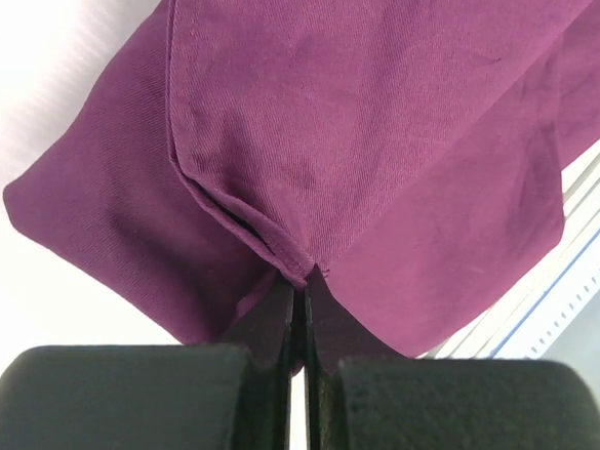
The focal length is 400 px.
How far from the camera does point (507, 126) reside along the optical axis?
19.4 cm

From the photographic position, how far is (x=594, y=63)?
0.681 feet

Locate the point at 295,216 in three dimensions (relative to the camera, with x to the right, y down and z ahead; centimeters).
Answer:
(-0.1, -0.3, 13.2)

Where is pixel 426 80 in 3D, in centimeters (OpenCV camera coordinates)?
(4.5, -5.1, 14.1)

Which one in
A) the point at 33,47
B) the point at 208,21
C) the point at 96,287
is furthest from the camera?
the point at 96,287

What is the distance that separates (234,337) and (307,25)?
100mm

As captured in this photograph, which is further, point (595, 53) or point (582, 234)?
point (582, 234)

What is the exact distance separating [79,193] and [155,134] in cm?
3.0

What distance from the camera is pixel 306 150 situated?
0.133 m

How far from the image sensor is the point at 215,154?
123 millimetres

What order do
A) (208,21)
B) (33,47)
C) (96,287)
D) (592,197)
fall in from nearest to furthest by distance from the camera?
(208,21)
(33,47)
(96,287)
(592,197)

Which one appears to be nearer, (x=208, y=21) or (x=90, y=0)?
(x=208, y=21)

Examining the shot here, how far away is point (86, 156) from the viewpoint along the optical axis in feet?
0.409

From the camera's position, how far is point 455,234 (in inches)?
7.79

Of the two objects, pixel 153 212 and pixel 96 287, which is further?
pixel 96 287

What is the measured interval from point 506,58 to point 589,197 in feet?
0.800

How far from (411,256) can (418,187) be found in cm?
3.4

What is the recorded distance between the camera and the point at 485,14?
0.145 m

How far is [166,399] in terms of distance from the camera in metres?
0.031

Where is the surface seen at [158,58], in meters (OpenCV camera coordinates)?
(-0.044, -0.051, 0.123)

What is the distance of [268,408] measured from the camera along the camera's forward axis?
0.169ft

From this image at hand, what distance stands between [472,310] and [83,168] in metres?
0.192

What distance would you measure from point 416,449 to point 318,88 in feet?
0.399
